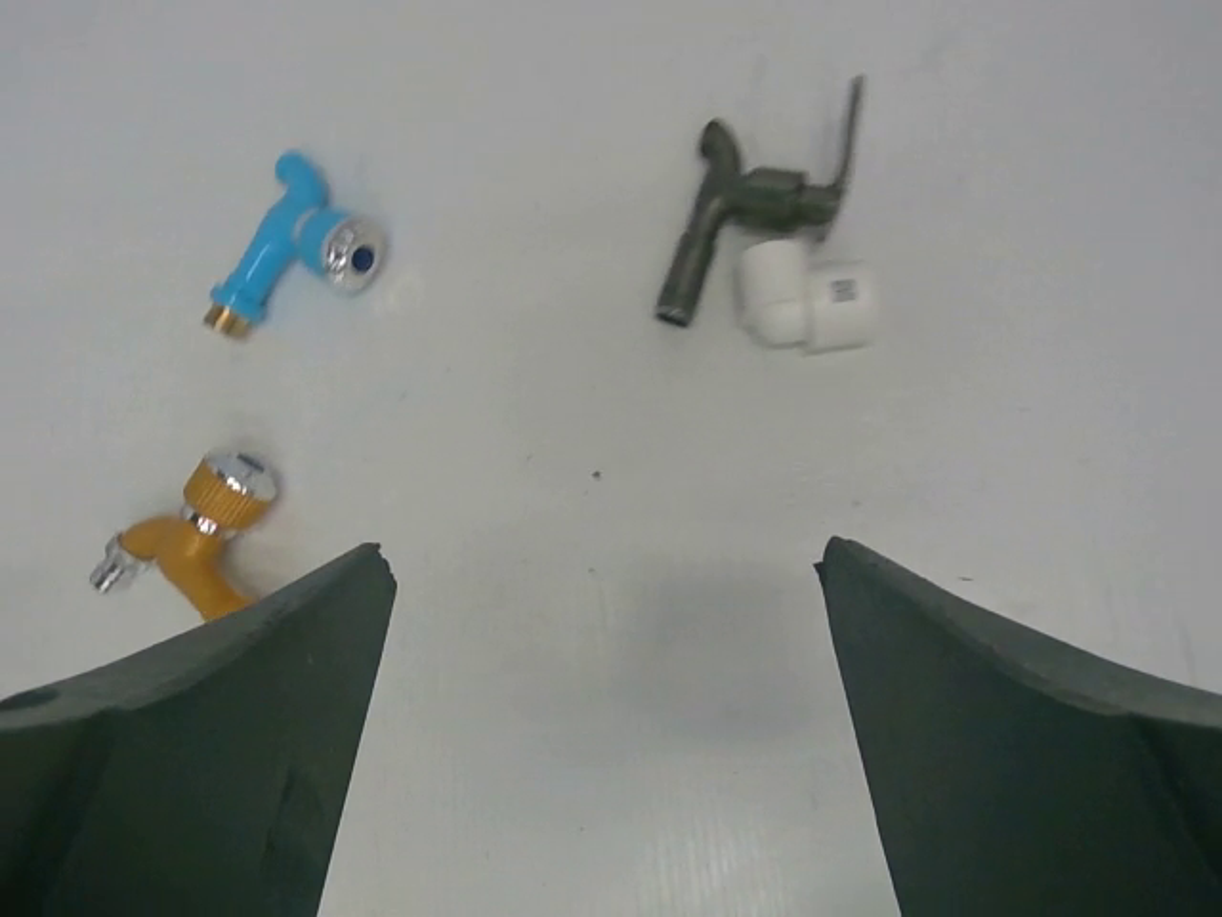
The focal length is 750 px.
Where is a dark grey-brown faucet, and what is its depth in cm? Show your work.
Position in the image: (766, 199)
Opposite edges: (702, 183), (833, 218)
Size in the image = √((833 − 702)² + (218 − 183)²) = 136 px
True size ≈ 6.6 cm
Depth = focal length × true size ÷ size in the image = 750 × 6.6 ÷ 136 = 36.4 cm
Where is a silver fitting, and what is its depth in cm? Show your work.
Position in the image: (121, 568)
Opposite edges: (95, 588), (129, 552)
Size in the image = √((129 − 95)² + (588 − 552)²) = 50 px
True size ≈ 2.8 cm
Depth = focal length × true size ÷ size in the image = 750 × 2.8 ÷ 50 = 42.0 cm
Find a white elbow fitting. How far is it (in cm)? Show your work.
Position in the image: (821, 306)
Opposite edges: (739, 296), (875, 296)
Size in the image = 875 − 739 = 136 px
True size ≈ 6.1 cm
Depth = focal length × true size ÷ size in the image = 750 × 6.1 ÷ 136 = 33.6 cm
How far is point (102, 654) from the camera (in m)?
0.39
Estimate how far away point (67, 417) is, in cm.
42.1
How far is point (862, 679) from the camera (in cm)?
12.7
